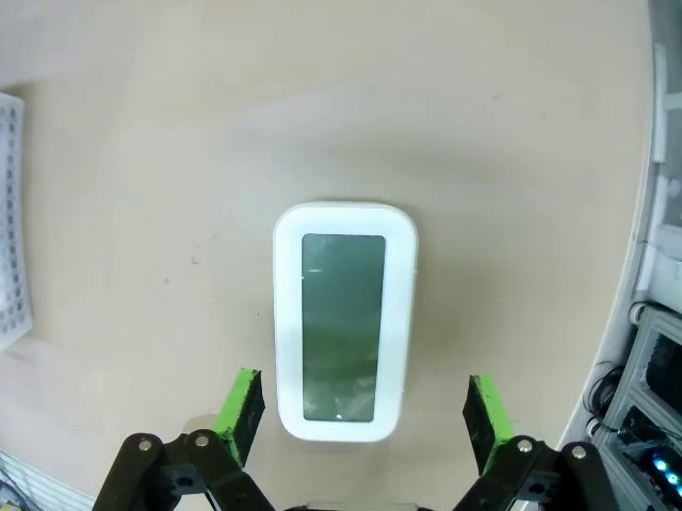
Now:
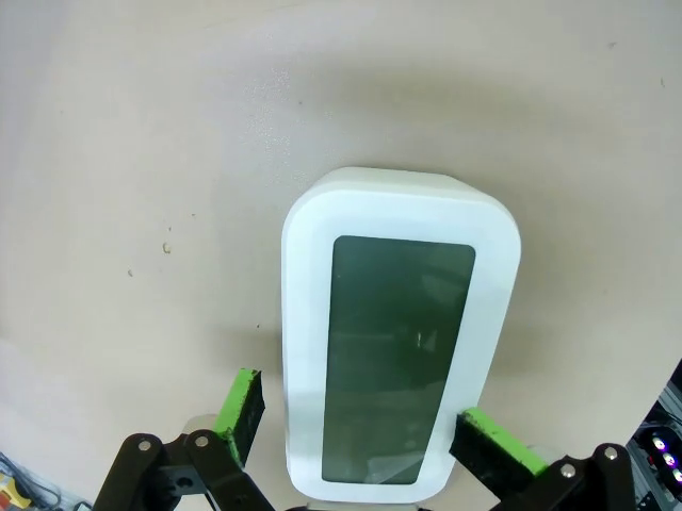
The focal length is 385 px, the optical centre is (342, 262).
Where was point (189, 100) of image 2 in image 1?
[212, 160]
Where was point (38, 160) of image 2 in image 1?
[98, 198]
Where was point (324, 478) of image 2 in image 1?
[305, 417]
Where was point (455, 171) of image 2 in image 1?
[382, 199]
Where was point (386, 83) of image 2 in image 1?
[334, 146]
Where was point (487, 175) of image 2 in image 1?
[404, 199]
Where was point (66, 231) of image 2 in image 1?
[118, 250]
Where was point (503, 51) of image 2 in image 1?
[409, 118]
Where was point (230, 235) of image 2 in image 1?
[239, 249]
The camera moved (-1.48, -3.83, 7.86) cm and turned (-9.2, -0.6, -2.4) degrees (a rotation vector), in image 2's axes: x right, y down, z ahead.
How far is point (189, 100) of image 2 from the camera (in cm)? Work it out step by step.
In image 1: (212, 160)
Lens distortion: too large to triangulate
Depth ~ 13.7 cm
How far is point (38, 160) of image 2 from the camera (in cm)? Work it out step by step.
In image 1: (98, 198)
Lens distortion: too large to triangulate
Depth ~ 14.9 cm
